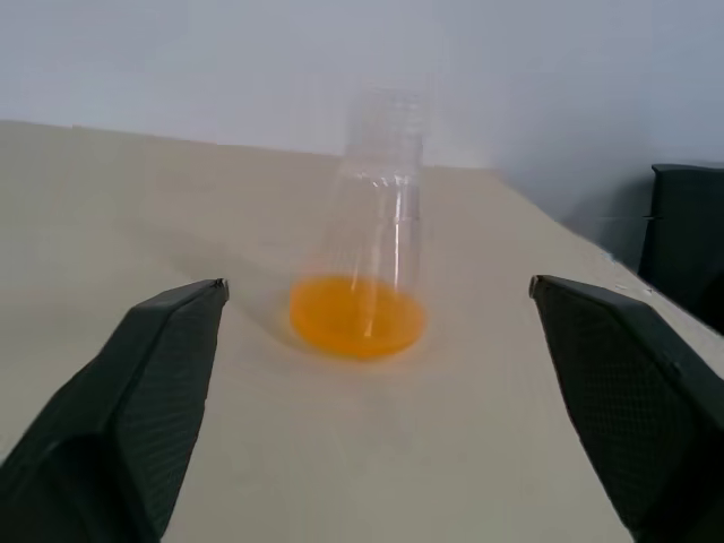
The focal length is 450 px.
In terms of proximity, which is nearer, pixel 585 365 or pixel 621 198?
pixel 585 365

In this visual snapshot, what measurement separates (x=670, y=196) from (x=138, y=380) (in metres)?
0.947

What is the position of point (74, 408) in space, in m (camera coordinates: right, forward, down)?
(-0.036, 0.057, 0.018)

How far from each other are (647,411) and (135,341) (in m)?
0.076

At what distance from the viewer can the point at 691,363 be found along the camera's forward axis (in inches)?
2.48

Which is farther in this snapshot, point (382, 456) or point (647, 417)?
point (382, 456)

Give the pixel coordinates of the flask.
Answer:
[375, 226]

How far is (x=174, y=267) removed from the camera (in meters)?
0.369

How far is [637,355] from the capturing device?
0.066m

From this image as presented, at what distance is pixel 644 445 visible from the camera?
0.214 feet

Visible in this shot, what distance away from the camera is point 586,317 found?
8.0cm

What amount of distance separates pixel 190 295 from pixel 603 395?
0.074 metres

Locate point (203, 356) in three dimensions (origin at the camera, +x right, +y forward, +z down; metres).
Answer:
(-0.030, 0.087, 0.017)

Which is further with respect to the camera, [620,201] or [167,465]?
[620,201]

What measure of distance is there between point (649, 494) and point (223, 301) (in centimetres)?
8.3

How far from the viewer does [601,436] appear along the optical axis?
0.246ft

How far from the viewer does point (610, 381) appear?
0.073 metres

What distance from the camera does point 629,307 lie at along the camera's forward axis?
2.92 inches
